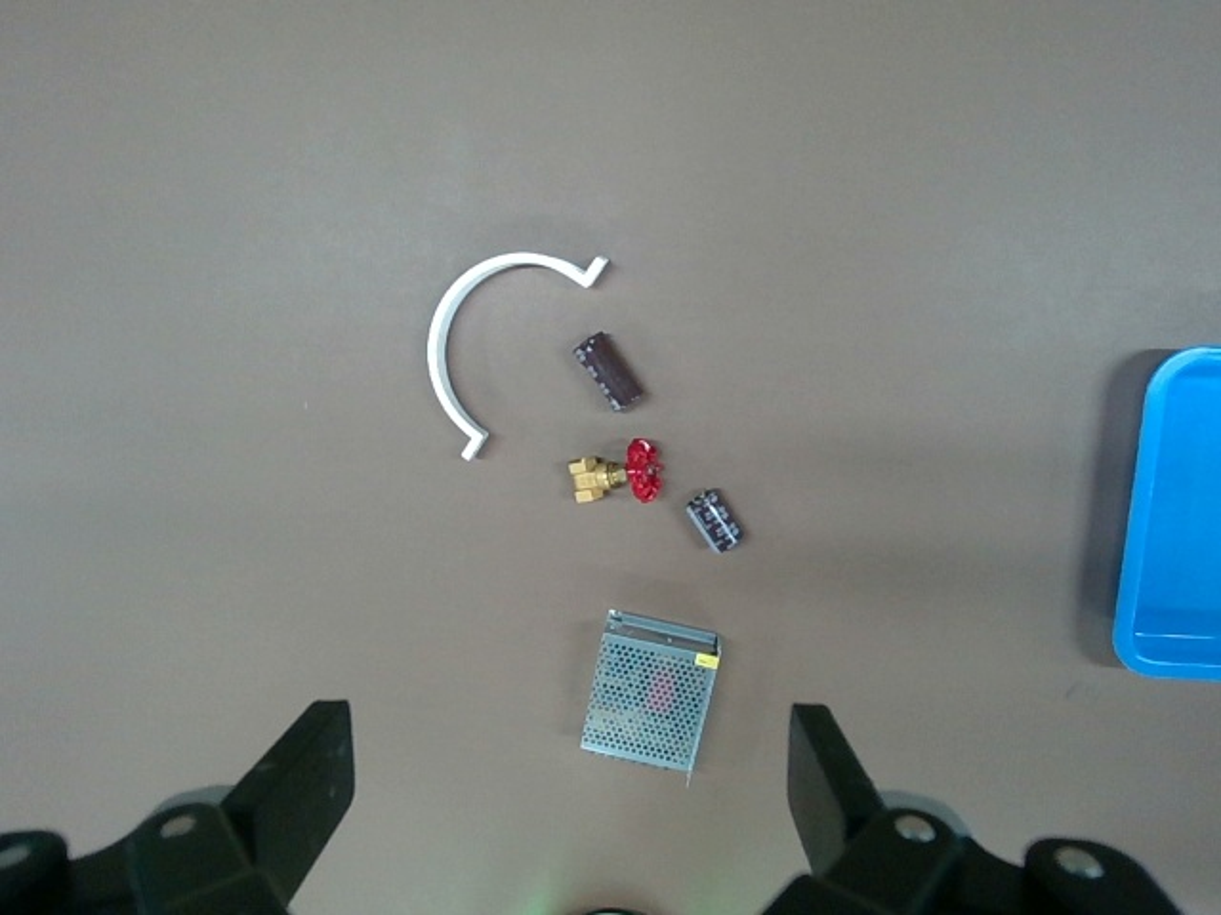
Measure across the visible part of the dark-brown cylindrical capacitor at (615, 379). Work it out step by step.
True span ≈ 6.1 cm
Edge pixels: (587, 340), (632, 402)
Apparent span = √((632 - 587)² + (402 - 340)²) = 77 px
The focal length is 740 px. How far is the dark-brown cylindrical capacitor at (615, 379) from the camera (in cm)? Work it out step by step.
Depth = focal length × true span / apparent span = 740 × 6.1 / 77 = 58.6 cm
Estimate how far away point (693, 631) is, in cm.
64.3
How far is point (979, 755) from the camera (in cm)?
64.7
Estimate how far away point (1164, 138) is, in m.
0.555
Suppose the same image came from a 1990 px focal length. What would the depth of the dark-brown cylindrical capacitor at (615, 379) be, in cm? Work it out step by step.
Depth = focal length × true span / apparent span = 1990 × 6.1 / 77 = 157.6 cm
